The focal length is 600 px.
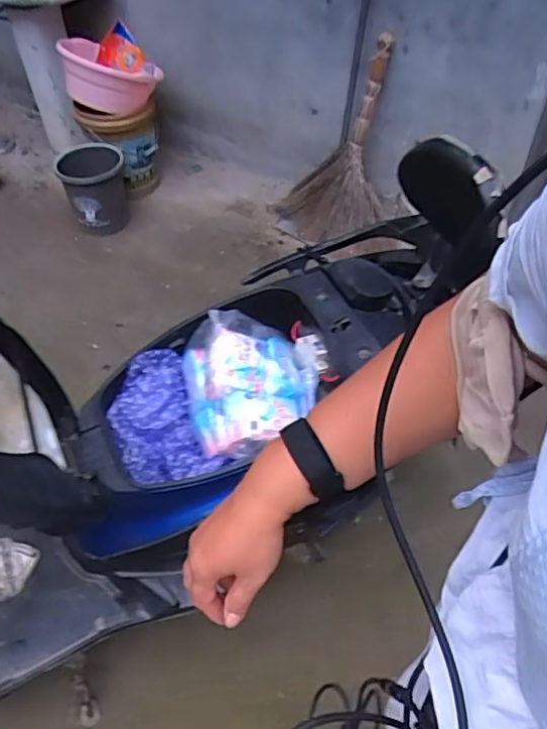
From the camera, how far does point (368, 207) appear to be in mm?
2535

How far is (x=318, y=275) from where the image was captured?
113.7 centimetres

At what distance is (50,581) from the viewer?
112.1cm

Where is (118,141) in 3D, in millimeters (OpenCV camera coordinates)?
(-648, -926, 2502)

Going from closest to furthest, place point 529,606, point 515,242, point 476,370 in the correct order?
point 529,606
point 515,242
point 476,370

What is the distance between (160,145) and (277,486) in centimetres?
248.3

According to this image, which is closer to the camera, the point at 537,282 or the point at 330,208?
the point at 537,282

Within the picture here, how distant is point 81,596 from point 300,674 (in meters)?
0.54

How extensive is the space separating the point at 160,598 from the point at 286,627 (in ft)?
1.46

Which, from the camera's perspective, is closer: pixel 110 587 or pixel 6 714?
pixel 110 587

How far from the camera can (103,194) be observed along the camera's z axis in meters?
2.41

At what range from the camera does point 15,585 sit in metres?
1.11

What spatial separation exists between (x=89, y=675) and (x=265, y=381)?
82.3 centimetres

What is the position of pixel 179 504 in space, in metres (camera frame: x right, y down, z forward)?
(-0.157, 0.234, 0.988)

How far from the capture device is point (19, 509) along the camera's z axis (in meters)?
0.69

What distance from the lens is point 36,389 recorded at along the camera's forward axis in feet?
3.16

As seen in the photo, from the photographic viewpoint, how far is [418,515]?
5.106ft

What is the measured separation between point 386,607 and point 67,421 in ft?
2.90

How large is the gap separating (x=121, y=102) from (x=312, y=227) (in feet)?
3.02

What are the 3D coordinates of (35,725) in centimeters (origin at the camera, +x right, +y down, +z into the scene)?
(-50.2, 76.1, 121.9)

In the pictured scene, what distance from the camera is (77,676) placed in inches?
47.37

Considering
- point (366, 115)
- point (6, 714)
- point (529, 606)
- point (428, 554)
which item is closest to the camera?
point (529, 606)

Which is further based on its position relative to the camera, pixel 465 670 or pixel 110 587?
pixel 110 587
